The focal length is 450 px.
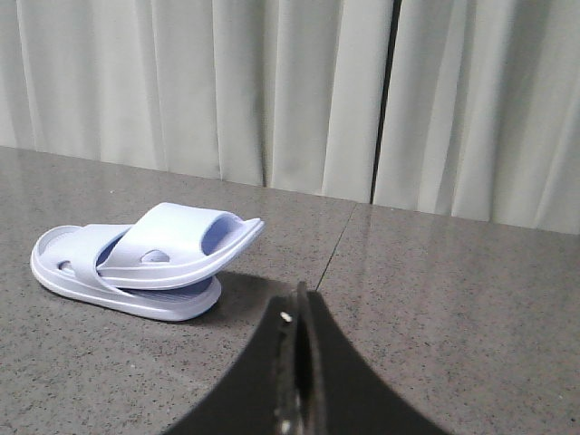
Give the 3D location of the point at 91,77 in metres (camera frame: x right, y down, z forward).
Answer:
(-0.379, -0.252, 0.875)

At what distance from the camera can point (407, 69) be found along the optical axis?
0.687 m

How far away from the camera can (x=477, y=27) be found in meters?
0.652

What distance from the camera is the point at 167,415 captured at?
344mm

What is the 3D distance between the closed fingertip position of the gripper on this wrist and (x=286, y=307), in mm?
16

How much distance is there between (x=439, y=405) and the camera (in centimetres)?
36.6

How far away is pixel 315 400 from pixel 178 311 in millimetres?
394

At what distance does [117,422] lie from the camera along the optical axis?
335 millimetres

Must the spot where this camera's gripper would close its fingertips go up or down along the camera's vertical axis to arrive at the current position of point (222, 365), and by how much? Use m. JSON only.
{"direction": "down", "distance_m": 0.108}

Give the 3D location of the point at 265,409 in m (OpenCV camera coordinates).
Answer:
(-0.003, 0.030, 0.067)

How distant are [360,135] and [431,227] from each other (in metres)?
0.190

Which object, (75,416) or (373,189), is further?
(373,189)

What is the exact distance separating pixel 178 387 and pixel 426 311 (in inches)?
10.61

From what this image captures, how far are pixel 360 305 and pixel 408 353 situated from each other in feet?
0.266

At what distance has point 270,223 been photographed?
0.685 metres

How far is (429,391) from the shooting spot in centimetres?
37.8

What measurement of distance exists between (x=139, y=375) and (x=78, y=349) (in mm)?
70

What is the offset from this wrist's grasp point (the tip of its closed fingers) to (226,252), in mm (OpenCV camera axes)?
(-60, 10, 299)

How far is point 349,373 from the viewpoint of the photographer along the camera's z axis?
0.077 m

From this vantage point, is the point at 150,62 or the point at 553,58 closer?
the point at 553,58

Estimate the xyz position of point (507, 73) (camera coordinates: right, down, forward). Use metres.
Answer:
(0.322, -0.194, 0.656)

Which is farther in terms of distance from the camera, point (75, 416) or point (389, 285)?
point (389, 285)

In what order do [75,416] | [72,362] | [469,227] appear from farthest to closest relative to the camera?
[469,227] → [72,362] → [75,416]

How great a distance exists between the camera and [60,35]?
860 millimetres

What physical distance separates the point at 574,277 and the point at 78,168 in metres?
0.851

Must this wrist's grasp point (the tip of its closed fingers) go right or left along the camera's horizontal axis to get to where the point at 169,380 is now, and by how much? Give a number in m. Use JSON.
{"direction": "left", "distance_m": 0.102}

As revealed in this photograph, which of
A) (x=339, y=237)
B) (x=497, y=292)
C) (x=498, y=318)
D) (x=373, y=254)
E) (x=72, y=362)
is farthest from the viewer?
(x=339, y=237)
